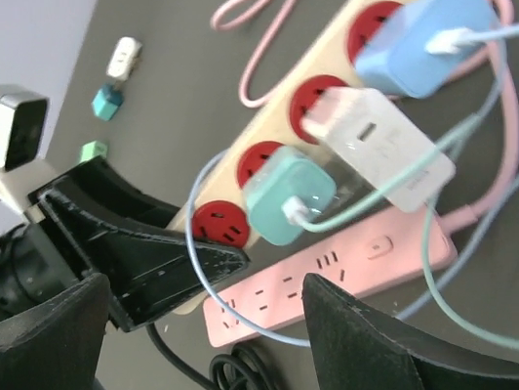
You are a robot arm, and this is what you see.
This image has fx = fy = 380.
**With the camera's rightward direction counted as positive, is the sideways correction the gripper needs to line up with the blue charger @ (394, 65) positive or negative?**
positive

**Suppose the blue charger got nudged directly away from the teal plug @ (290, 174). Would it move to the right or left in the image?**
right

